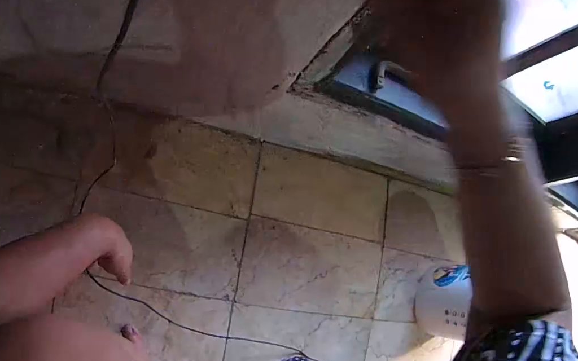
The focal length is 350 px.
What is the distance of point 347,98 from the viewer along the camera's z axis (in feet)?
1.629

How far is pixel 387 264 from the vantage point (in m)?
0.713

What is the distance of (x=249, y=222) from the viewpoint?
24.02 inches

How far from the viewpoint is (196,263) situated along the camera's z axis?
55.9cm

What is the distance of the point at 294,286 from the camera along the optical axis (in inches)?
24.15

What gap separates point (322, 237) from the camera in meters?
0.662

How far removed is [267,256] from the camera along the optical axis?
61.0cm

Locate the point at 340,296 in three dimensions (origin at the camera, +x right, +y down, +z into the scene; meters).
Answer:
(0.104, 0.224, 0.650)

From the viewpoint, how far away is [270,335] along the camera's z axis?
57.5 centimetres

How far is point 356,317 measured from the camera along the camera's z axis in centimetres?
65.4

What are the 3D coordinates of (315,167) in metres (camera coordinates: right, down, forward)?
(0.053, -0.027, 0.689)
